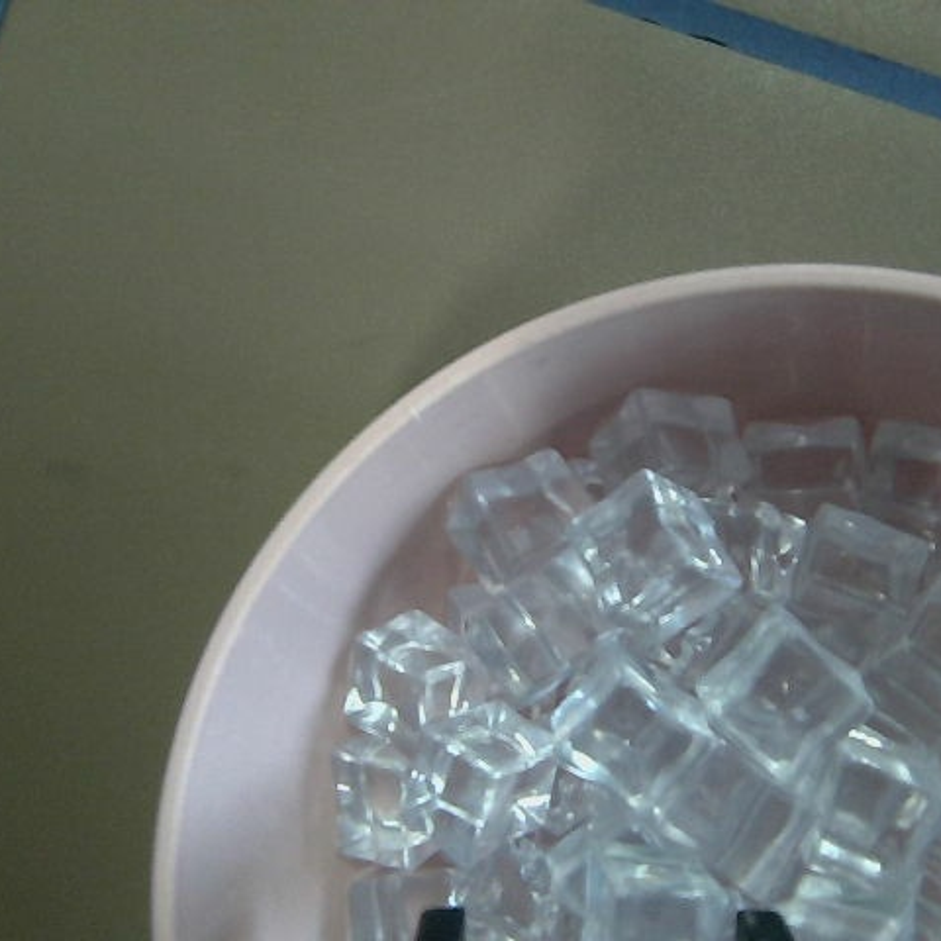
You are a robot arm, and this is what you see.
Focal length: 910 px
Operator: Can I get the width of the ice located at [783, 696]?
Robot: About 0.026 m, judging by the image.
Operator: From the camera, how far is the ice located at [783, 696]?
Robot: 0.174 m from the camera.
